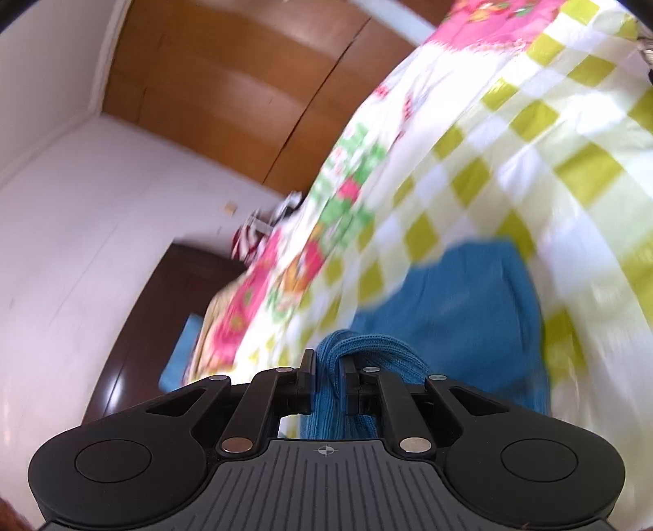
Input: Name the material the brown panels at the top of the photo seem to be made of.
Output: Wood or wood-look panelling
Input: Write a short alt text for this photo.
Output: A black two-fingered gripper pinches blue fabric on a bed with colourful patterned covers, seen at a tilt.
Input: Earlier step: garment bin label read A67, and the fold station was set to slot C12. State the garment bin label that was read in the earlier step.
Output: The garment bin label was A67.
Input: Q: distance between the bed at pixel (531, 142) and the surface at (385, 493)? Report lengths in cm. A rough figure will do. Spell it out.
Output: Thirty-four centimetres.
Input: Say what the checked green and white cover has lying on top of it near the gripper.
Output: A piece of blue cloth is lying on the checked cover, partly held by the gripper.
